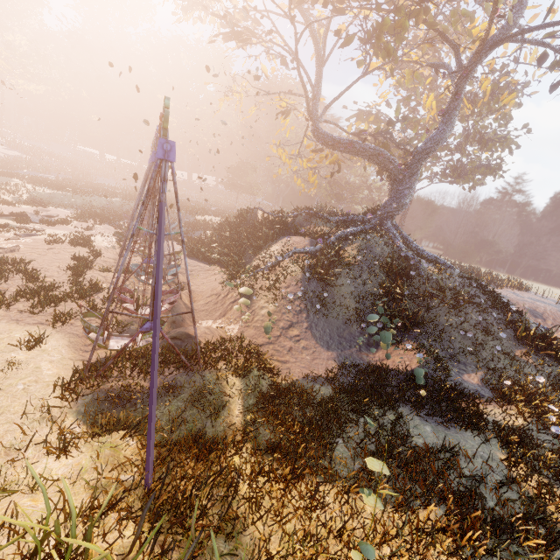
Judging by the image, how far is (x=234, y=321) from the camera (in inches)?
512

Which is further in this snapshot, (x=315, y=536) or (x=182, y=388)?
(x=182, y=388)

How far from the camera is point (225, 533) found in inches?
174

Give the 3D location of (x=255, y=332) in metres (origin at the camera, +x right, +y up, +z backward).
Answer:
(-1.11, -2.32, -12.47)

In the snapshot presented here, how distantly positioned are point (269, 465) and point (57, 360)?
6.67 m

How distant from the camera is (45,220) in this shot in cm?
2062

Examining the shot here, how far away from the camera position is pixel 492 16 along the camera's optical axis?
13.7 m

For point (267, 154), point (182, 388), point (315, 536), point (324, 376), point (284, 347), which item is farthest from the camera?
point (267, 154)

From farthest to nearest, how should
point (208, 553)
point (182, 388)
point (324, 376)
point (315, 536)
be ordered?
point (324, 376) > point (182, 388) > point (315, 536) > point (208, 553)

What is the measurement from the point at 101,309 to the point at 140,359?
319cm

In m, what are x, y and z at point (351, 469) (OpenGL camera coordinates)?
(1.56, -4.15, -6.13)

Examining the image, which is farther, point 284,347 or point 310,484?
point 284,347

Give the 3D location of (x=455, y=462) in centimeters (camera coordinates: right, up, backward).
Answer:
(434, -451, -693)

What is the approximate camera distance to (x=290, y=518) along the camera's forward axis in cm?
492

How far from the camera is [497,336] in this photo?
12977 mm

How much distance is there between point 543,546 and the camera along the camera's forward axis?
531 cm

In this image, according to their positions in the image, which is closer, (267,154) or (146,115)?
(267,154)

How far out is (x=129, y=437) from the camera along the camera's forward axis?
6.07 meters

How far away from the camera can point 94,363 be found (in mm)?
7844

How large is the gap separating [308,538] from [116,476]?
3591mm

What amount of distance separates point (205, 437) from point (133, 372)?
2956 millimetres

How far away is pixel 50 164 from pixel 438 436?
6715 cm

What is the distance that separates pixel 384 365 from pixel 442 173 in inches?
1493
